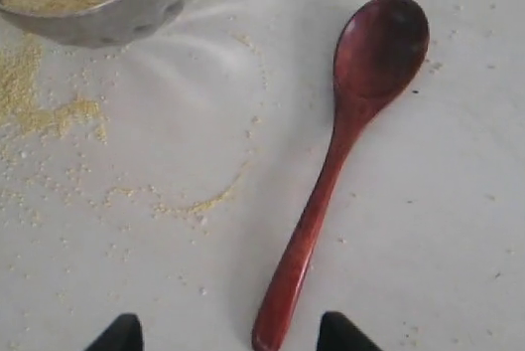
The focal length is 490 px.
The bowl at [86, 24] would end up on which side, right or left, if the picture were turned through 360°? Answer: left
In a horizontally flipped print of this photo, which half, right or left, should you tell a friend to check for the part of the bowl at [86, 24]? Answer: right
